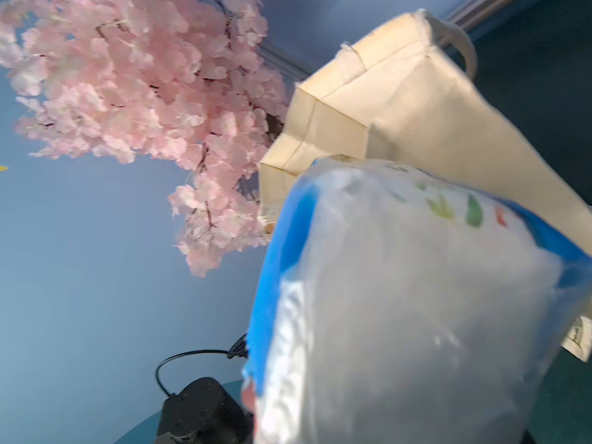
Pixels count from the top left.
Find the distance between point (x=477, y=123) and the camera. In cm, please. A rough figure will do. about 24 cm
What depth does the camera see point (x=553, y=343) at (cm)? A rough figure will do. about 6 cm
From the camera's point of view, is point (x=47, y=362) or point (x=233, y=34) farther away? point (x=47, y=362)
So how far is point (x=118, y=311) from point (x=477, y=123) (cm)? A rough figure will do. about 78 cm
